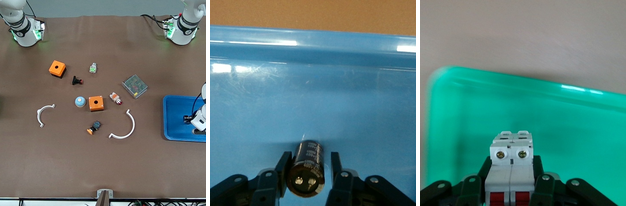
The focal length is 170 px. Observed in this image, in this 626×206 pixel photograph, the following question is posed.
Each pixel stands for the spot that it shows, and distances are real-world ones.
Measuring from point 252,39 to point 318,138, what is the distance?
10.8cm

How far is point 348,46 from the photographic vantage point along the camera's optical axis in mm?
120

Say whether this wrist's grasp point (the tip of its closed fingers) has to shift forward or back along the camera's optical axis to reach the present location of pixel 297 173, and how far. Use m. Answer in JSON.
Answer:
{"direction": "back", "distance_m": 0.037}

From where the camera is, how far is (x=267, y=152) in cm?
17.7

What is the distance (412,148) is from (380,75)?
85mm

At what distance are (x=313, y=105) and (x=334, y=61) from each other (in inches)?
1.80

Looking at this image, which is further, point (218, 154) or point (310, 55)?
point (218, 154)

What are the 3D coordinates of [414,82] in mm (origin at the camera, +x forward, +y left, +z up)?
(155, -98, 20)

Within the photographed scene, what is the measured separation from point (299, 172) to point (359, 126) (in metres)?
0.075

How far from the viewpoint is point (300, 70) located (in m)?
0.159

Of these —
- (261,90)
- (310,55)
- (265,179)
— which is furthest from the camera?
(261,90)

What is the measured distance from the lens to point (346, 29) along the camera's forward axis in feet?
0.494

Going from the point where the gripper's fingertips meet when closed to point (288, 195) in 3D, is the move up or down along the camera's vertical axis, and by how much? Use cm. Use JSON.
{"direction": "down", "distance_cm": 4.1}

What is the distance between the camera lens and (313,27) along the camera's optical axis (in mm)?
152

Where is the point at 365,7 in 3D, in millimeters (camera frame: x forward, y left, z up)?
(146, -47, 85)

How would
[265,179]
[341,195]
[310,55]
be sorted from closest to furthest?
[341,195], [265,179], [310,55]

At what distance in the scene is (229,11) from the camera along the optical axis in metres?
0.153

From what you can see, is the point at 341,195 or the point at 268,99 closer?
the point at 341,195

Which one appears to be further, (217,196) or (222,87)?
(222,87)

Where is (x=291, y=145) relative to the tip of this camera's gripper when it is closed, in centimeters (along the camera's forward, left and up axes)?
(1.1, 2.0, 1.9)

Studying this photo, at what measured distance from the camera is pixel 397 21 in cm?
14.7

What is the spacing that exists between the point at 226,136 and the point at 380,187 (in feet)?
0.503

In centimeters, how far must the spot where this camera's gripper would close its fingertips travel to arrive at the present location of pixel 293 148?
2.7

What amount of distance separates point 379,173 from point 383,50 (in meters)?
0.130

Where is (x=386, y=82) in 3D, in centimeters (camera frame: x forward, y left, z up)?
(15.6, -7.0, 2.0)

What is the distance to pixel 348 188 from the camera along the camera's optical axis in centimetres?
9.7

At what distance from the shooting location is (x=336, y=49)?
121 millimetres
